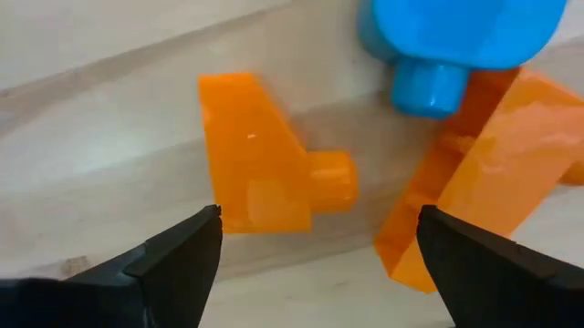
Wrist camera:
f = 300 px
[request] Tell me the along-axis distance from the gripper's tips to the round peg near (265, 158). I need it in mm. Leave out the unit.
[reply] 9
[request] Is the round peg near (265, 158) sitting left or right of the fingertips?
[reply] left
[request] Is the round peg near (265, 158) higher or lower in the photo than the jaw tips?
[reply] higher
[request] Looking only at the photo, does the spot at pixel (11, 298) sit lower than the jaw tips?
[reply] yes
